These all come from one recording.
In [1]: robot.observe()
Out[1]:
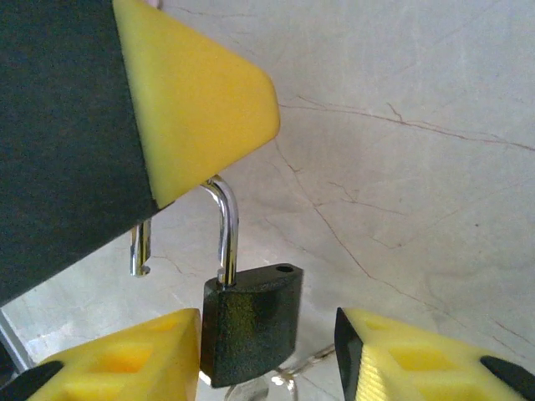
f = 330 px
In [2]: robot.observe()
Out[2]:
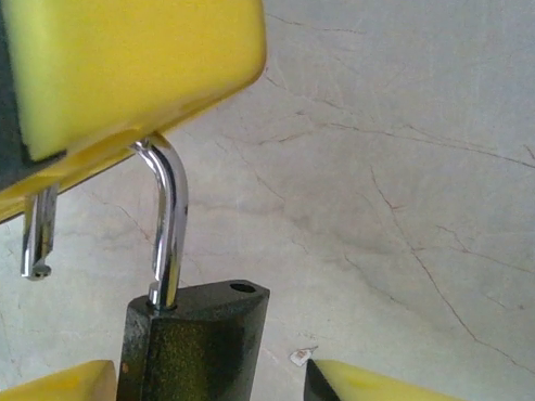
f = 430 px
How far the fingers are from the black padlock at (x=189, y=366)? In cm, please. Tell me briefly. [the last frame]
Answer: Around 1.3 centimetres, I'd say.
